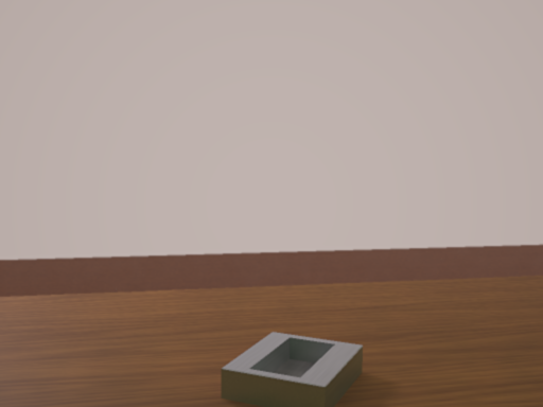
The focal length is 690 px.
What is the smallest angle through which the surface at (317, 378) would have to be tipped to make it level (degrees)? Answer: 1
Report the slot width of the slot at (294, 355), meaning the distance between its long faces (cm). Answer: 3.0
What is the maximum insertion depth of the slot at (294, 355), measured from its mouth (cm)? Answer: 1.4
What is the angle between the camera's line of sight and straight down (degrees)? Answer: 83
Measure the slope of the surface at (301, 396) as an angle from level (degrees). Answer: 90
